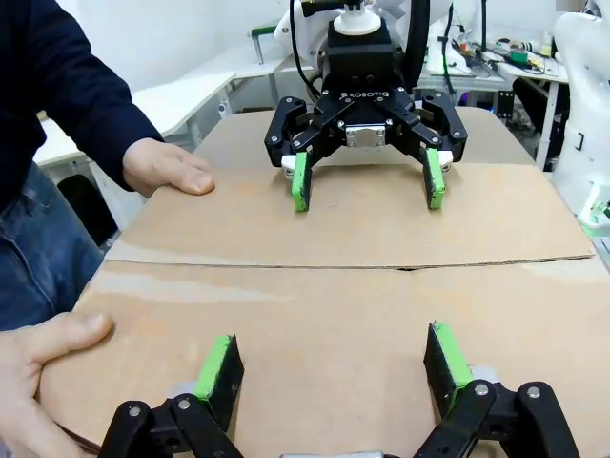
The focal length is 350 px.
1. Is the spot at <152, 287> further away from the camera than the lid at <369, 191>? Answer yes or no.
No.
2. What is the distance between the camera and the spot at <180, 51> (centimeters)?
200.4 centimeters.
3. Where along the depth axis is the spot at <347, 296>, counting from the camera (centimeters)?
18.0 centimeters.
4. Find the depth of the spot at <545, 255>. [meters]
0.180 meters.
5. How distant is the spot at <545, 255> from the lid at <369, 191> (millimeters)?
134 millimeters.
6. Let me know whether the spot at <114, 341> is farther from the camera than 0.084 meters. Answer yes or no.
Yes.
